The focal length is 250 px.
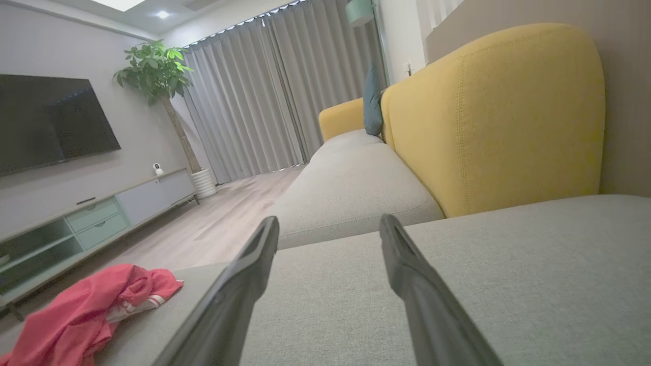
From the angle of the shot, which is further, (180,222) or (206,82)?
(206,82)

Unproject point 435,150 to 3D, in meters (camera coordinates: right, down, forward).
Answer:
(0.279, -0.133, 0.634)

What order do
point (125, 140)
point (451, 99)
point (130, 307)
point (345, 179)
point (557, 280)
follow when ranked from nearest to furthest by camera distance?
1. point (557, 280)
2. point (130, 307)
3. point (451, 99)
4. point (345, 179)
5. point (125, 140)

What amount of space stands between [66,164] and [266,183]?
1.899 meters

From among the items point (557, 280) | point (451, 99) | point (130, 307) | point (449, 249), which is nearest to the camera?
point (557, 280)

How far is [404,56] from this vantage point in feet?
7.123

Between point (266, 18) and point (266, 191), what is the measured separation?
244.8 cm

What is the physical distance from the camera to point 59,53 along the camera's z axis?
86.23 inches

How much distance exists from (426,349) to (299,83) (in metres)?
3.933

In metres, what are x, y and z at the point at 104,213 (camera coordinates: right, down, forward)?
(-1.827, 0.089, 2.015)

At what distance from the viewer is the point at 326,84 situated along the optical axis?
11.567 feet

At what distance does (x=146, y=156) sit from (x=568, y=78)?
3631mm

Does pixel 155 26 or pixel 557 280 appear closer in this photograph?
pixel 557 280

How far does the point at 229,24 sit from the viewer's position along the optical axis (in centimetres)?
339.9

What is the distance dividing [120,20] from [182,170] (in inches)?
79.38

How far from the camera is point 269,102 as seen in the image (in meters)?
3.689

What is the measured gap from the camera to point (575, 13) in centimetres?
49.4

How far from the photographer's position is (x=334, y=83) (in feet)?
11.507

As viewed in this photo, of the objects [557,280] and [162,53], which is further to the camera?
[162,53]

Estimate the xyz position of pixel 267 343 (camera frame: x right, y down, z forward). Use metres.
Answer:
(-0.069, 0.164, 0.291)

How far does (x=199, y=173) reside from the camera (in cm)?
336.3

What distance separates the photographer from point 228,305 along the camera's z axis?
2.69 inches

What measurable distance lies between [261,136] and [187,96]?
51.19 inches
